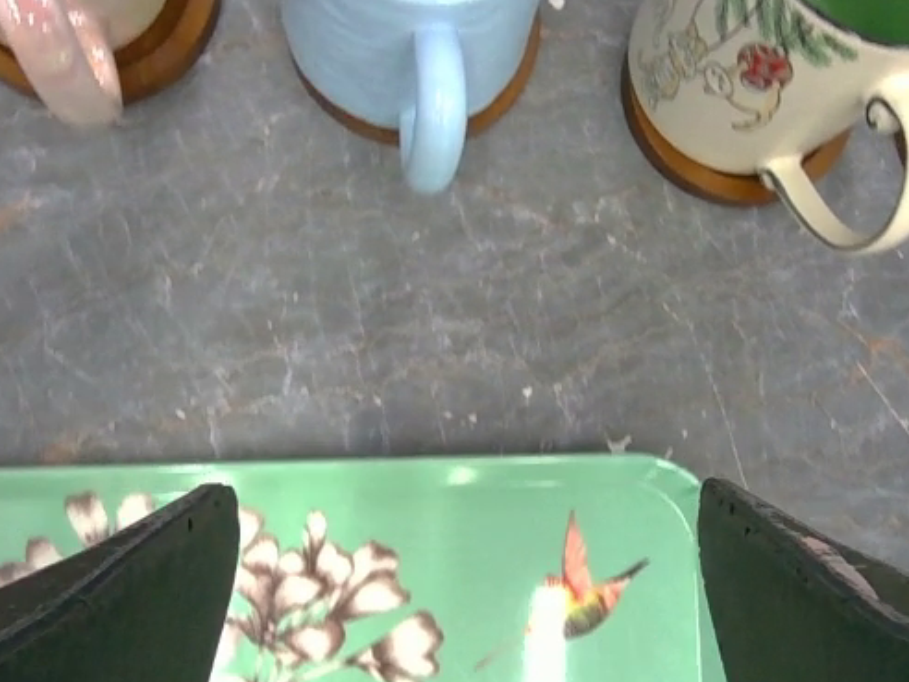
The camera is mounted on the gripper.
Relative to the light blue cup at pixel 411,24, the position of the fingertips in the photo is lower.
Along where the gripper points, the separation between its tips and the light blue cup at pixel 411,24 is 18 centimeters.
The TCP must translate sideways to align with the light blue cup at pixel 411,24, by 2 centimeters to the left.
